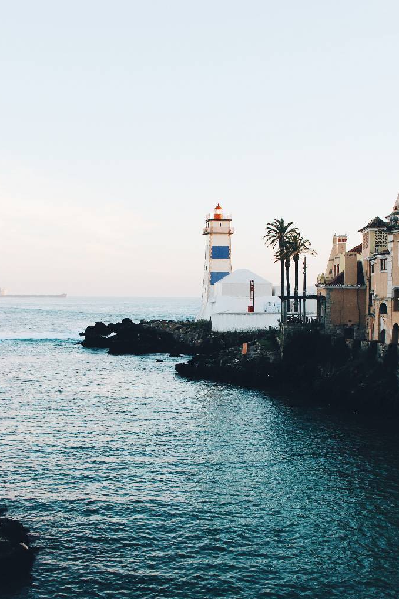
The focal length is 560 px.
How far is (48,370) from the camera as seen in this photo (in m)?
76.2

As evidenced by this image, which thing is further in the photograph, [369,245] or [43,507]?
[369,245]

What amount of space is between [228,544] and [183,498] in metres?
5.51

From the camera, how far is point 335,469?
34768mm

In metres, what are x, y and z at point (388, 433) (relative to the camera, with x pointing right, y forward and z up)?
(14.61, 43.08, -10.40)

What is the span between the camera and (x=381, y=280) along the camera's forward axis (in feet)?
192

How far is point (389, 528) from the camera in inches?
1046

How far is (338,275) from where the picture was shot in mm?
69712

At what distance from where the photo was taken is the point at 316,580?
22.0 metres

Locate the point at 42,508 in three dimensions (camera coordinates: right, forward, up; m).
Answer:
(-8.08, 28.56, -10.76)

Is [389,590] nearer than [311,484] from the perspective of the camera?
Yes

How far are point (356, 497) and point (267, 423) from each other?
16517 millimetres

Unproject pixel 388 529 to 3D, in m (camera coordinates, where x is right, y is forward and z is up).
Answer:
(9.03, 26.47, -11.04)

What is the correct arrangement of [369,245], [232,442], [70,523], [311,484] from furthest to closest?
[369,245], [232,442], [311,484], [70,523]

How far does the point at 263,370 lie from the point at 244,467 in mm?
31463

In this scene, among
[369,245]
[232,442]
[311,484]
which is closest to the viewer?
[311,484]

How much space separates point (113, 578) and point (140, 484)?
10079 mm

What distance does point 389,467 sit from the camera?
34.9 m

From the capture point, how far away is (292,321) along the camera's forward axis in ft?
250

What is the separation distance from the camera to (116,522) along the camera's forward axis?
27117 mm

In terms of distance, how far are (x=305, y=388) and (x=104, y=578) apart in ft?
139

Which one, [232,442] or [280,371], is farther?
[280,371]

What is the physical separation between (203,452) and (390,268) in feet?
93.3
